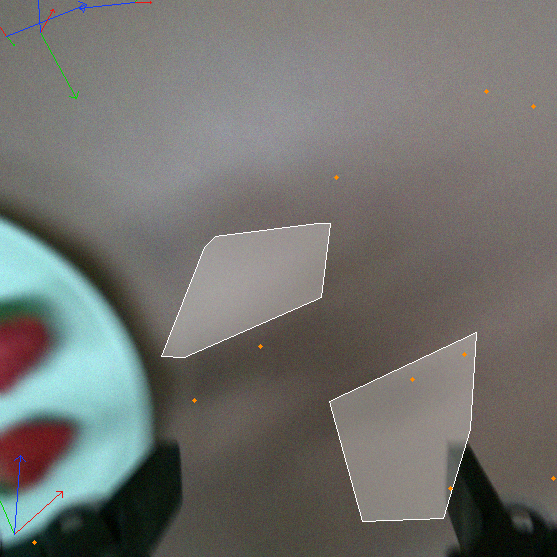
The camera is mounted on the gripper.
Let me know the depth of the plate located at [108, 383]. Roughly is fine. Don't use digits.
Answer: Two hundred fourteen millimetres.
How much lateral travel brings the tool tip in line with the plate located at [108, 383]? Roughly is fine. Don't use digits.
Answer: Left one hundred two millimetres.
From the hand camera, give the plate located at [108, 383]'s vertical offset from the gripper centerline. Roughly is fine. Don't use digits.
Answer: Up ten millimetres.
